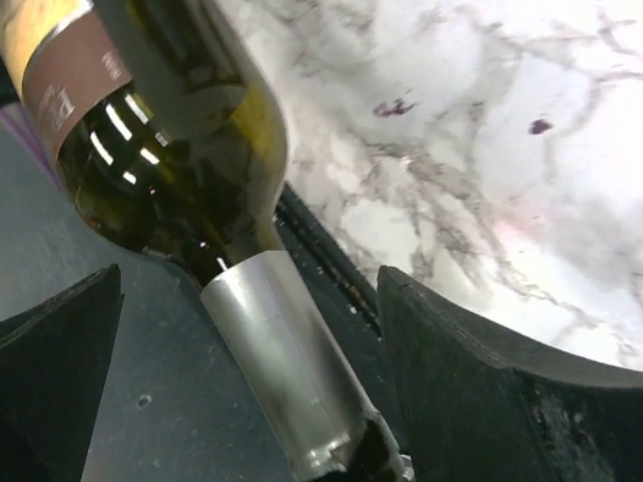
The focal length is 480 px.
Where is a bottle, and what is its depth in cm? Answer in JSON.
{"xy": [149, 104], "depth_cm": 12.9}
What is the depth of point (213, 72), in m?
0.14
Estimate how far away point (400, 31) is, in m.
0.29
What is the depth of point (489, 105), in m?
0.27
